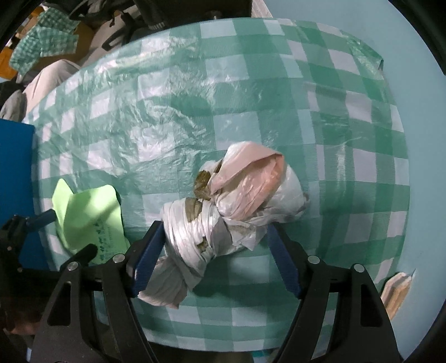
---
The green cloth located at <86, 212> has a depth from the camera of 0.139 m.
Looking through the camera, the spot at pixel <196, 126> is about 0.124 m away.
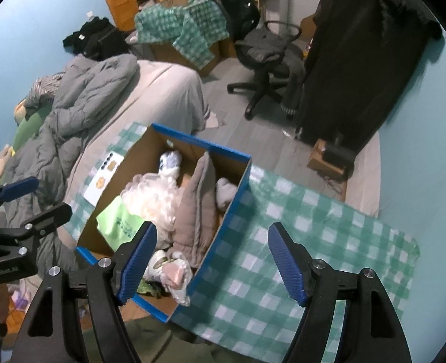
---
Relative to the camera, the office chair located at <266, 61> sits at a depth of 0.925 m.
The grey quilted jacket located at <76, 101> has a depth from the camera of 0.787 m.
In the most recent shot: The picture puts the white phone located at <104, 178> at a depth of 0.446 m.
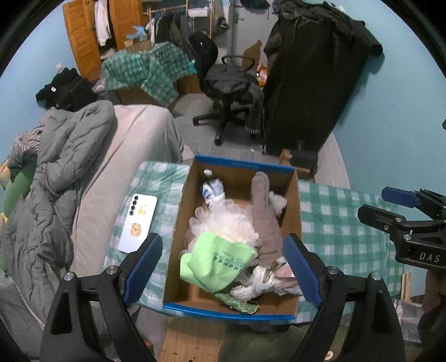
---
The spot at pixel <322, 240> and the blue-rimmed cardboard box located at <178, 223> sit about 0.362 m from each other.
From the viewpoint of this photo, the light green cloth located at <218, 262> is 0.254 m away.
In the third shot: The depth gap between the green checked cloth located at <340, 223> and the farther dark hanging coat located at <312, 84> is 0.343 m.
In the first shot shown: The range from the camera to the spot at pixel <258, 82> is 0.116 m.
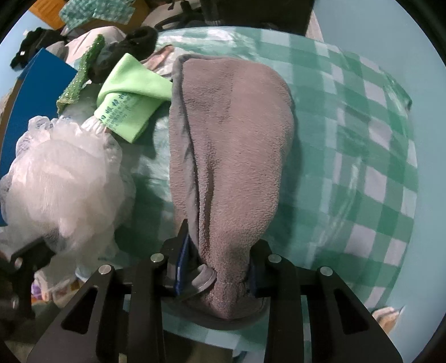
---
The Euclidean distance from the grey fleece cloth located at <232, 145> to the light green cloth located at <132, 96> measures 0.110 m.
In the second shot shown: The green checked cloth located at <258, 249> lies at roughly 0.359 m from the camera.
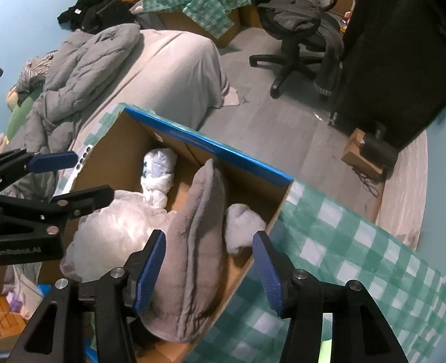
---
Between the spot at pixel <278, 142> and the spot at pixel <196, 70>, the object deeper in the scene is the spot at pixel <278, 142>.
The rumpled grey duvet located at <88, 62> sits 0.644 m from the camera.
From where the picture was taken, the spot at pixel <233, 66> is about 1.306 m away.
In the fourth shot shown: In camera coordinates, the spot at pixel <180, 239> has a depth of 0.092 m.
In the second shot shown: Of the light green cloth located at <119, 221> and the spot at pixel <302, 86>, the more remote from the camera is the spot at pixel <302, 86>.
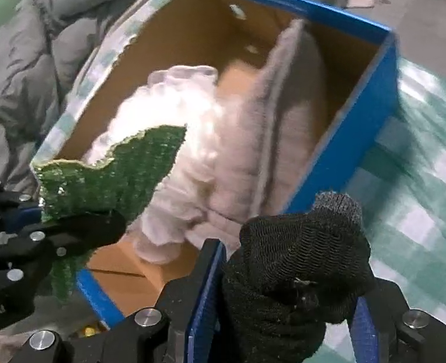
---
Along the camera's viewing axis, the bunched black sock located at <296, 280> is 0.085 m out.
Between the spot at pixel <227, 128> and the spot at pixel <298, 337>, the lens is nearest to the spot at pixel <298, 337>.
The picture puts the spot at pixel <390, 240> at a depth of 0.285 m.
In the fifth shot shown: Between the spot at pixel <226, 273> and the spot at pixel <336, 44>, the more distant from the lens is the spot at pixel <336, 44>.
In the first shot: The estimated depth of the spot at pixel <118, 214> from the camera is 0.138 m.
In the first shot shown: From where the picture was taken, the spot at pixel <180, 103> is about 0.125 m away.
